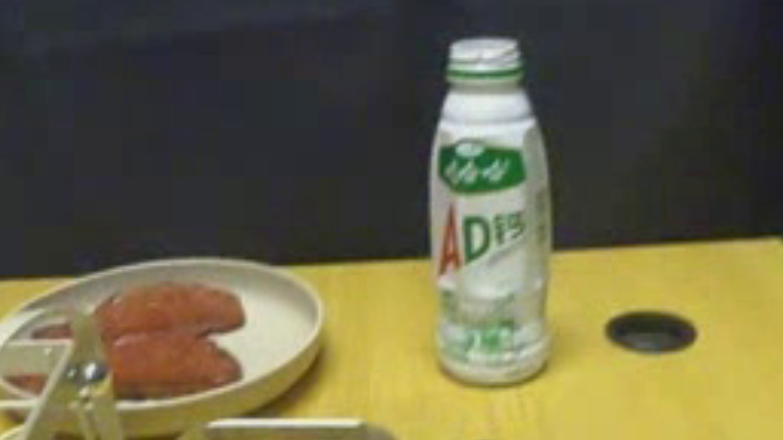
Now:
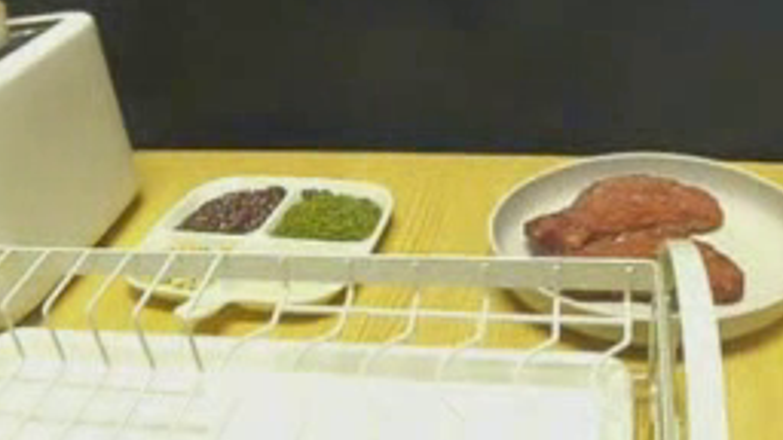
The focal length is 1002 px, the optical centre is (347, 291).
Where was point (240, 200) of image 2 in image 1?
out of view
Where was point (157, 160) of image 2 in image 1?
out of view
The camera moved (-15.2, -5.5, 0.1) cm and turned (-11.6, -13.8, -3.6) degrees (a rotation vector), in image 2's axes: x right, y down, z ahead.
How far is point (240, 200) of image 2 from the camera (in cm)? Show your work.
In image 1: out of view, so can't triangulate
Depth ≈ 69.3 cm
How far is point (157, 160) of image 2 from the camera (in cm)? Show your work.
In image 1: out of view, so can't triangulate
Depth ≈ 81.5 cm
